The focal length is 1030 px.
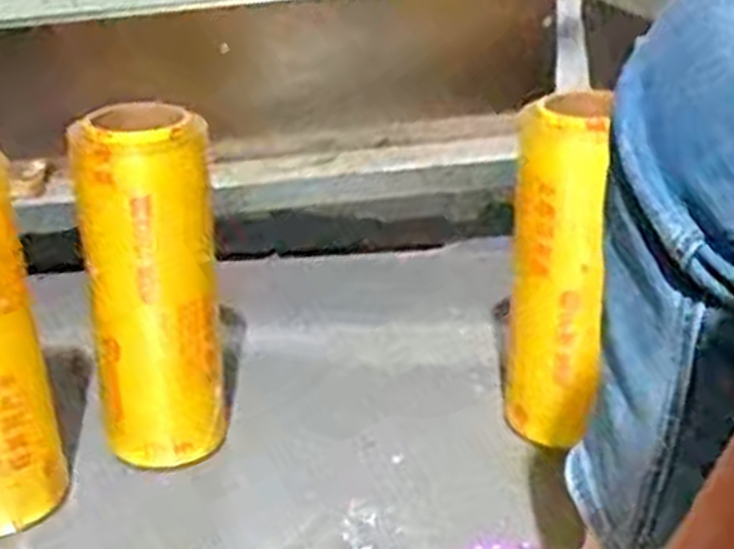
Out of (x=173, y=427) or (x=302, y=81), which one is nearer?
(x=173, y=427)

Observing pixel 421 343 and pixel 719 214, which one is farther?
pixel 421 343

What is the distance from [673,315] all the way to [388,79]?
1366mm

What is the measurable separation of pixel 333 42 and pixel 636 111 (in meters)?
1.456

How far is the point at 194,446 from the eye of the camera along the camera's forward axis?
3.045 feet

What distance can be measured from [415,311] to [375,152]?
0.196 m

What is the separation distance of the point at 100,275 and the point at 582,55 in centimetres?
63.2

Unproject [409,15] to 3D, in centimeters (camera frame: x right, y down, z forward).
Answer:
(7.1, -43.1, 172.9)

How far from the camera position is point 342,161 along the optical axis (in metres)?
1.205

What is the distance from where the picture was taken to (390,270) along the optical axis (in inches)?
49.34

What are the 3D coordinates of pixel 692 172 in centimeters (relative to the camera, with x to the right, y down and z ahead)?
(14.5, -4.6, 46.5)

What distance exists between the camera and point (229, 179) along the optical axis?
3.840 feet

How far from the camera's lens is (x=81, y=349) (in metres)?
1.071

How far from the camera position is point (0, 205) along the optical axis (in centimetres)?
78.1

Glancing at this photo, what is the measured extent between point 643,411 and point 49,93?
46.90 inches

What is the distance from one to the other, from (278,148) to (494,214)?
0.281m

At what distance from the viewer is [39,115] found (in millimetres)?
1515

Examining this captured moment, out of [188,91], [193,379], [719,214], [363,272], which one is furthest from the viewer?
[188,91]

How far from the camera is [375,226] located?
123.3 cm

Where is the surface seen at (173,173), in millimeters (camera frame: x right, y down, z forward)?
(-152, -79, 809)

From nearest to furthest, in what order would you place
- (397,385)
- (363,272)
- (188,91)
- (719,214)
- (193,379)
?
(719,214)
(193,379)
(397,385)
(363,272)
(188,91)

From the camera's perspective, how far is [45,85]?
1471 millimetres

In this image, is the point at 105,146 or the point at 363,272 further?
the point at 363,272
